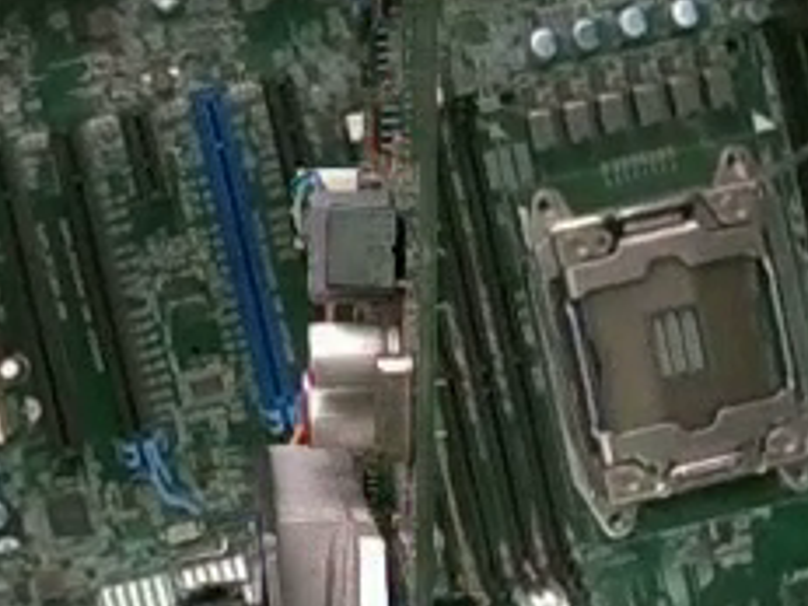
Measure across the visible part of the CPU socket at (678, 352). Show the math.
True size ~ 8.3 cm
Edge pixels: (645, 203), (707, 483)
Size in the image = sqrt((707 - 645)**2 + (483 - 203)**2) = 287 px
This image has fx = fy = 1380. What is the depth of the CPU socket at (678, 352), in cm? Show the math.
Distance = focal length * true size / size in the image = 1380 * 8.3 / 287 = 39.9 cm
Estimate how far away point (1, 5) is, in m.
0.390
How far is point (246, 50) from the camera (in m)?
0.392
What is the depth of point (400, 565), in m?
0.135
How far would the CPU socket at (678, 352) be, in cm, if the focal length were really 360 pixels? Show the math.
Distance = focal length * true size / size in the image = 360 * 8.3 / 287 = 10.4 cm
